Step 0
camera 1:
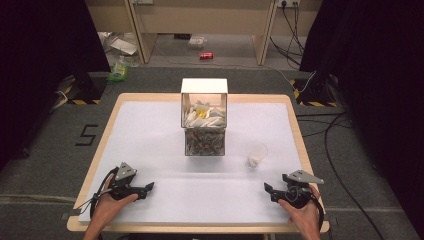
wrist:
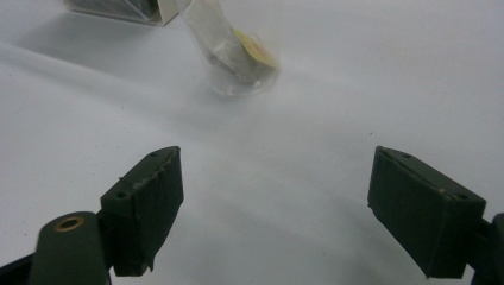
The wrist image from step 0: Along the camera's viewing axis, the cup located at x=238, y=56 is 14.6 cm out.
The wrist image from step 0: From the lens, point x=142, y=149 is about 15.0 cm away.
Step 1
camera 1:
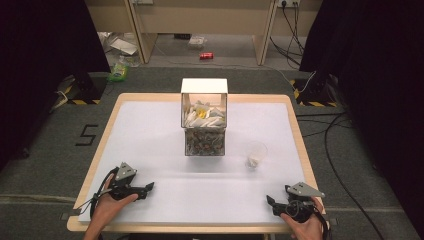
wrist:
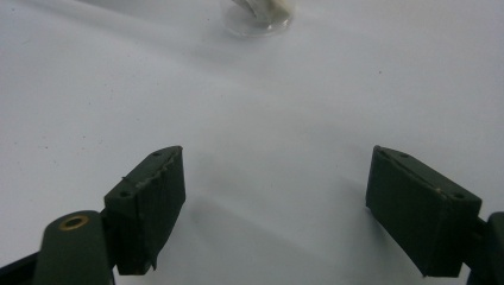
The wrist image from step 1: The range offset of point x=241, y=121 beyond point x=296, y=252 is 3.4 cm.
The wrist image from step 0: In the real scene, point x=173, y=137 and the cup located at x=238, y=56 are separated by 6.0 cm, point to point.
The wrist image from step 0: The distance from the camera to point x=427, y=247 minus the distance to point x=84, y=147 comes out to -8.9 cm.
